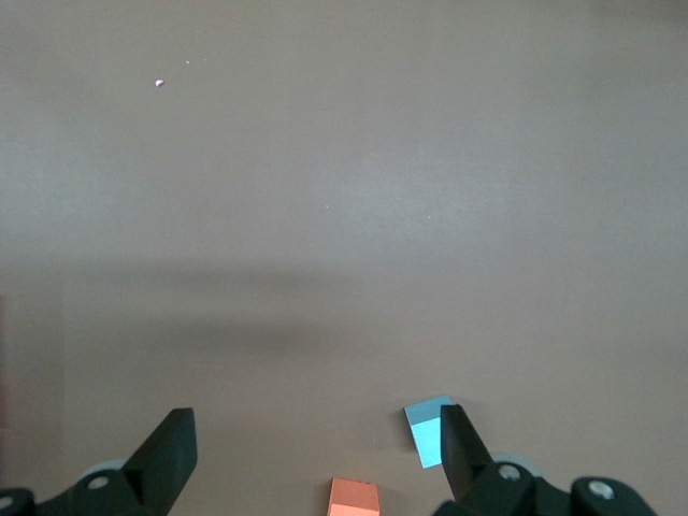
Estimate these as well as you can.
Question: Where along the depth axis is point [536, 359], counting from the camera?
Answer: 569 mm.

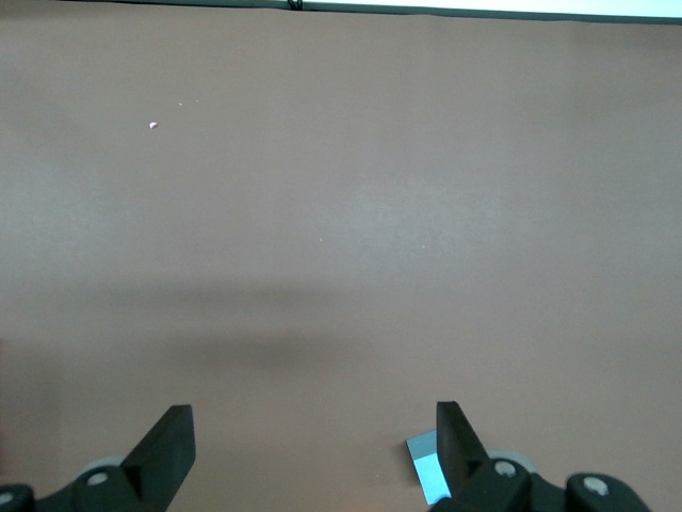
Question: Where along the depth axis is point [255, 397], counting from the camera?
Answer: 554 mm.

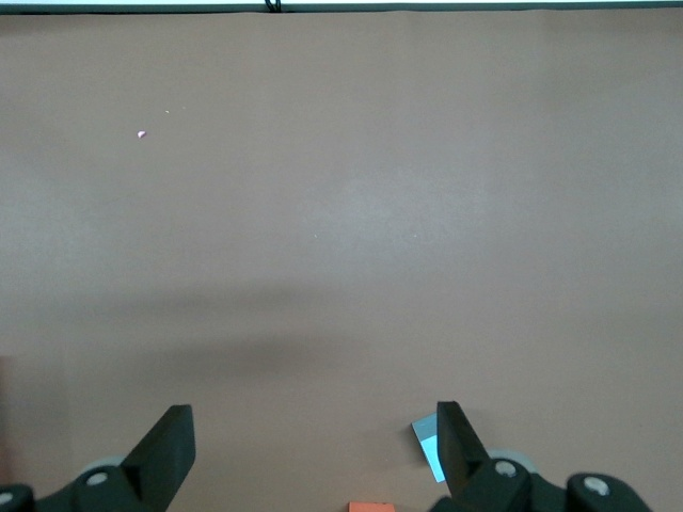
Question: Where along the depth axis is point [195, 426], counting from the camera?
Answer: 565 mm.

